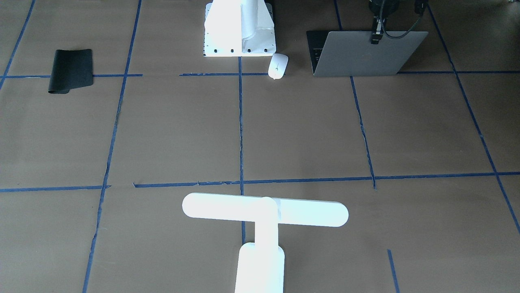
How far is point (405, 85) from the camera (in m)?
1.013
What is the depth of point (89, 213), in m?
0.780
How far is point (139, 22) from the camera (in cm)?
107.2
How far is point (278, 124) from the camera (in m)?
0.920
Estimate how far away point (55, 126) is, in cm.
88.3
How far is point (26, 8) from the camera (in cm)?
106.9
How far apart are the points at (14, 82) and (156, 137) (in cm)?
52.7
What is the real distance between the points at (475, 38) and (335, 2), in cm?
57.6
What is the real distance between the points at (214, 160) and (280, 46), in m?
0.512
